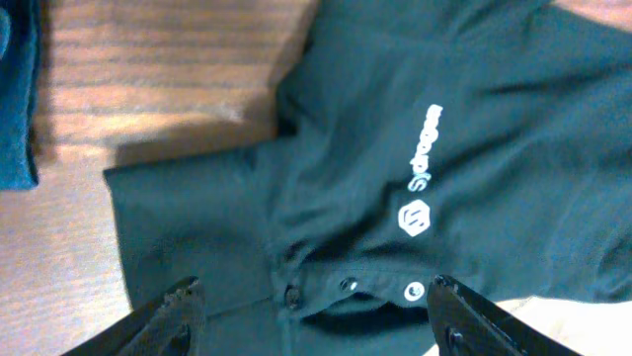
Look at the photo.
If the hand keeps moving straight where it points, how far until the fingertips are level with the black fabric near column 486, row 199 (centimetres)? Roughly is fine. 13 centimetres
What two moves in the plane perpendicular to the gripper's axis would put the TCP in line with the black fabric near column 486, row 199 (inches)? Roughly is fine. Right by 5 inches / down by 2 inches
